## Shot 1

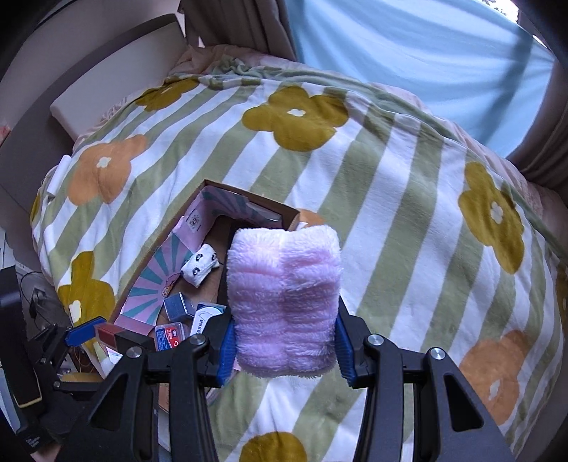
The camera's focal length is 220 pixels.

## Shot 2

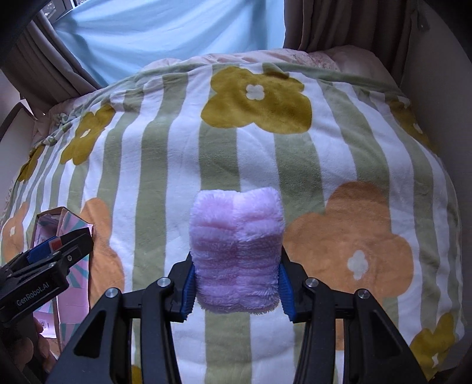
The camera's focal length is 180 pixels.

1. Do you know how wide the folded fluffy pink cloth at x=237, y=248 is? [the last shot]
I'd say 4.7 cm.
